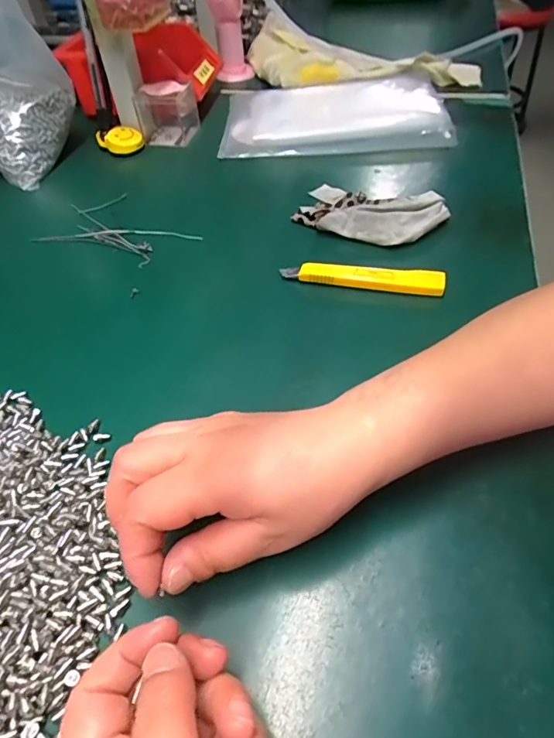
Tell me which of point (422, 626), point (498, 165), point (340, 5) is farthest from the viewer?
point (340, 5)

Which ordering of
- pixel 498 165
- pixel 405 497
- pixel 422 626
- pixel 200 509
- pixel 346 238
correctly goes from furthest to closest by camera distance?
pixel 498 165
pixel 346 238
pixel 405 497
pixel 422 626
pixel 200 509

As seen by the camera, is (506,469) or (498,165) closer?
(506,469)

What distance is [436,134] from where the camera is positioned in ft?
1.724

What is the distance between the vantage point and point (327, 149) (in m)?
0.537

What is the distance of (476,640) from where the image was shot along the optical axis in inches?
8.63

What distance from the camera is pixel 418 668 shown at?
21.5 centimetres

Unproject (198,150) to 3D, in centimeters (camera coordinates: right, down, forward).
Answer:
(-9.2, -25.7, 56.2)

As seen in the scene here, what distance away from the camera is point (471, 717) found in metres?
0.202

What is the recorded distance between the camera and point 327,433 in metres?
0.231

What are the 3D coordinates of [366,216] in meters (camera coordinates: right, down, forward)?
(0.078, -0.134, 0.420)

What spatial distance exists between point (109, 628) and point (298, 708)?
0.096 meters

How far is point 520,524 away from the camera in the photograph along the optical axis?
256 mm

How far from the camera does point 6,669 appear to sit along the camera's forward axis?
219 mm

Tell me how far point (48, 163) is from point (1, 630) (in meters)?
0.498

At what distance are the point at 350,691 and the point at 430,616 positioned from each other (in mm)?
50

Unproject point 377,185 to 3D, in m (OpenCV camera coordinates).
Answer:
(0.107, -0.195, 0.507)

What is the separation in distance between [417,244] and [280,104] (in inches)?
12.32

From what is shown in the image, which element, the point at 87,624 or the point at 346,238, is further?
the point at 346,238

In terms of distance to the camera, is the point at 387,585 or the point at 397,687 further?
the point at 387,585

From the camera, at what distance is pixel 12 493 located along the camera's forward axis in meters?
0.275

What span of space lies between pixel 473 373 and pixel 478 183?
0.983ft

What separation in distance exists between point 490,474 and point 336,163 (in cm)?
38.8
